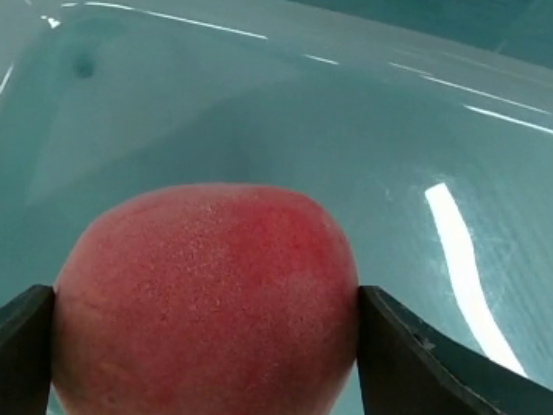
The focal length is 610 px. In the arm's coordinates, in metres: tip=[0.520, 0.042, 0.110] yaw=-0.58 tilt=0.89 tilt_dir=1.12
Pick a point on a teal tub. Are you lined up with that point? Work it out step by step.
Teal tub: at (193, 55)
Spot straight below the gripper: (209, 298)
Error right in the picture ≈ -0.020 m
Error up in the picture ≈ 0.082 m
Picture right, in the arm's axes = (cos(yaw), sin(yaw)) = (cos(-0.58), sin(-0.58)) = (0.836, -0.548)
Picture up, in the arm's axes = (-sin(yaw), cos(yaw)) = (0.548, 0.836)
Move = error right × picture right + error up × picture up = -0.020 × (0.836, -0.548) + 0.082 × (0.548, 0.836) = (0.028, 0.080) m
Target = tip + move = (0.520, 0.042) + (0.028, 0.080) = (0.548, 0.122) m
Length of the move = √(0.028² + 0.080²) = 0.085 m
Lined up (within 0.02 m)? 0.085 ≥ 0.02, so no
